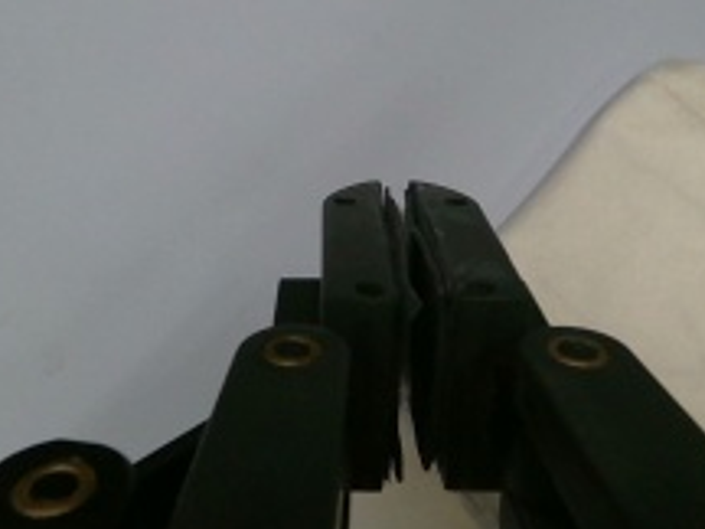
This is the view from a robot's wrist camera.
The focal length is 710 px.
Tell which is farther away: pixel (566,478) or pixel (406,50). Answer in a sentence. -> Pixel (406,50) lies farther out.
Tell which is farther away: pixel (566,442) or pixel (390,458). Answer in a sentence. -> Pixel (390,458) lies farther out.
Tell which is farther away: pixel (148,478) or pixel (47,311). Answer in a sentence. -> Pixel (47,311) lies farther out.
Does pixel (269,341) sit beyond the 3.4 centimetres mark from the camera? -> Yes.
